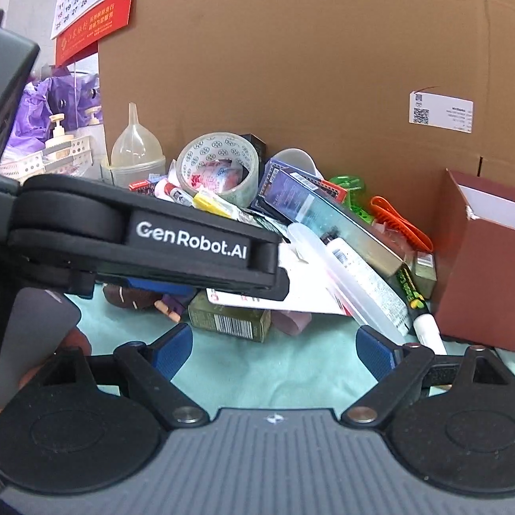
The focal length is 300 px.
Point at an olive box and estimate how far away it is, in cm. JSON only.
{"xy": [227, 319], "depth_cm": 19.7}
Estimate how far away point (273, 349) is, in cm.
19.7
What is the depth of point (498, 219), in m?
0.272
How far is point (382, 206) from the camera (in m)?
0.332
